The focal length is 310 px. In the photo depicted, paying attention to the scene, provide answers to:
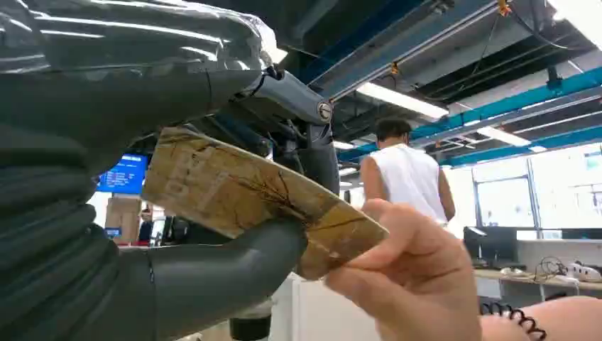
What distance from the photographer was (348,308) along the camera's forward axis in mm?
427

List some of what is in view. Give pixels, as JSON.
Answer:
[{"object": "card", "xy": [263, 202]}]
